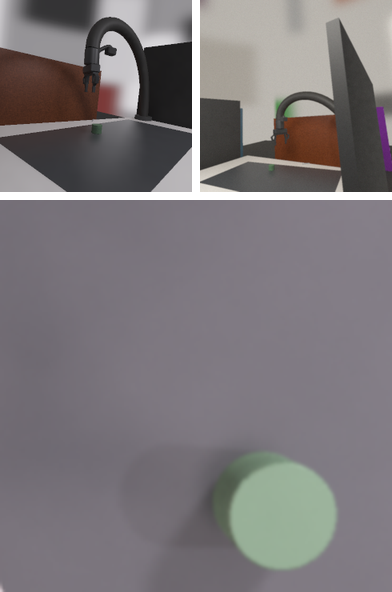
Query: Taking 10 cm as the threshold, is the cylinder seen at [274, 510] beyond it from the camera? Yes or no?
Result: Yes.
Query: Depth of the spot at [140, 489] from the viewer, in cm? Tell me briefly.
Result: It's roughly 25.7 cm from the lens.
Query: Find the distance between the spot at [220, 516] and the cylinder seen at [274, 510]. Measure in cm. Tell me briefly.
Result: approx 2.0 cm
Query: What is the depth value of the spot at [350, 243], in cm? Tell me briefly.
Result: 26.3 cm, roughly.
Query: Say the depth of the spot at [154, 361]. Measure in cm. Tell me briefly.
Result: Its depth is about 25.5 cm.
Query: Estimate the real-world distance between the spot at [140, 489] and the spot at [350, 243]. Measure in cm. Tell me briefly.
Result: Close to 10.2 cm.
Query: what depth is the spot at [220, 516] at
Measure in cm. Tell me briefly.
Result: Looks like 25.0 cm.
